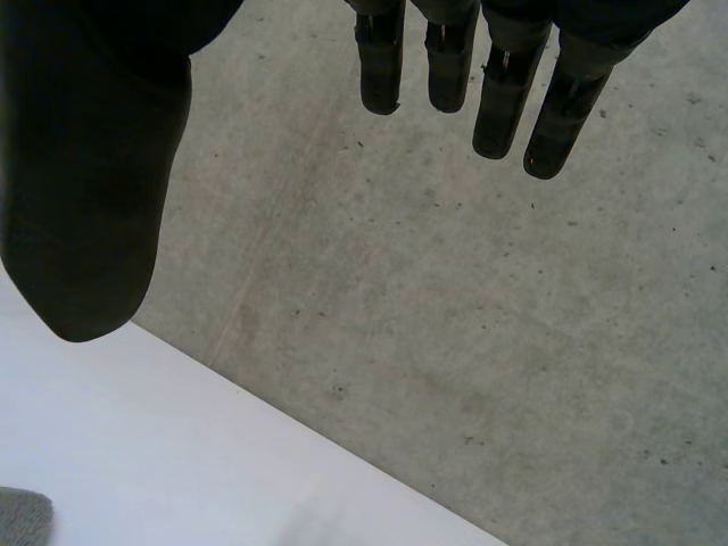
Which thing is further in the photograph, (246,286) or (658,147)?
(246,286)

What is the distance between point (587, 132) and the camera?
60.4 centimetres

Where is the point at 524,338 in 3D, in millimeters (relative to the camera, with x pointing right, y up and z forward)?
(231, -97, 626)

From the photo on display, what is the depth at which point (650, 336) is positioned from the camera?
591mm

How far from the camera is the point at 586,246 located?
0.61m

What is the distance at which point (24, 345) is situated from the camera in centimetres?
56.2

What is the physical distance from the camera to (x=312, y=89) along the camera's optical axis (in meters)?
0.69

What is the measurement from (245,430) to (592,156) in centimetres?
59.9

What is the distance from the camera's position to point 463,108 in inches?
25.11

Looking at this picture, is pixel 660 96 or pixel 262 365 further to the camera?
pixel 262 365

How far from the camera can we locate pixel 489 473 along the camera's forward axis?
2.095 feet

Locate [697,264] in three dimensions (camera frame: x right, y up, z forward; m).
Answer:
(0.440, 0.006, 0.578)

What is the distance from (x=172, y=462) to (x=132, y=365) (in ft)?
0.64

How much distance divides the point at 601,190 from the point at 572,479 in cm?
39.9

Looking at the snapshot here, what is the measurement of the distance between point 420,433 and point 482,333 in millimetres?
175

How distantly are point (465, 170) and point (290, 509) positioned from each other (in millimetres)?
491

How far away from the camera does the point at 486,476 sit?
2.099ft

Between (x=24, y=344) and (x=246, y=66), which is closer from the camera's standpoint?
(x=24, y=344)

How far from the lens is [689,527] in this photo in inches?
22.97

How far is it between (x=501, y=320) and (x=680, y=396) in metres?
0.25

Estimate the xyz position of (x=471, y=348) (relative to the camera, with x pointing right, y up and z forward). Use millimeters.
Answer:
(160, -114, 642)
